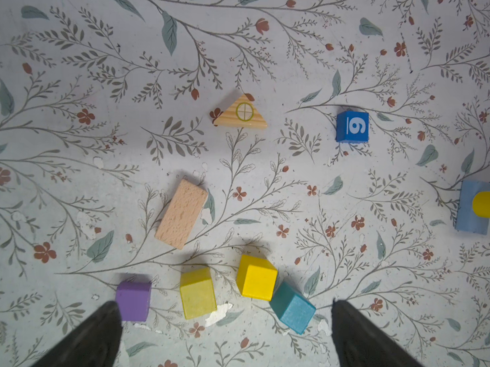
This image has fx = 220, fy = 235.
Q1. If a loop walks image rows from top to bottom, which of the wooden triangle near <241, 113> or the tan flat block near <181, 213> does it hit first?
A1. the wooden triangle

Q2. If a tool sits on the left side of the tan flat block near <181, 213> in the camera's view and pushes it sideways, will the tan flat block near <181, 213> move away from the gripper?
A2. no

